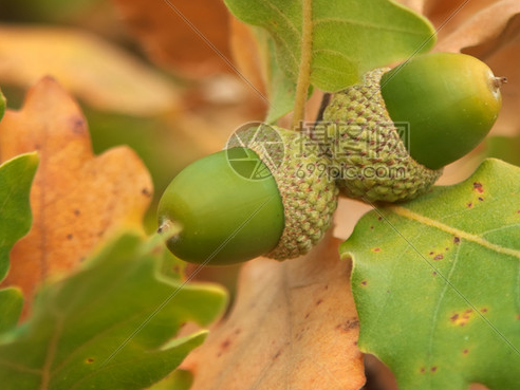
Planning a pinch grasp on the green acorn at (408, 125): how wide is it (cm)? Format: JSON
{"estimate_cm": 1.8}

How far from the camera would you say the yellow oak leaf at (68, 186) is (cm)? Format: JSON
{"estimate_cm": 19.9}

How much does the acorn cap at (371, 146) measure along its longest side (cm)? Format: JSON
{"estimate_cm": 1.8}

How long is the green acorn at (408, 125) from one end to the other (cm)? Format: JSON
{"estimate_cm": 2.7}

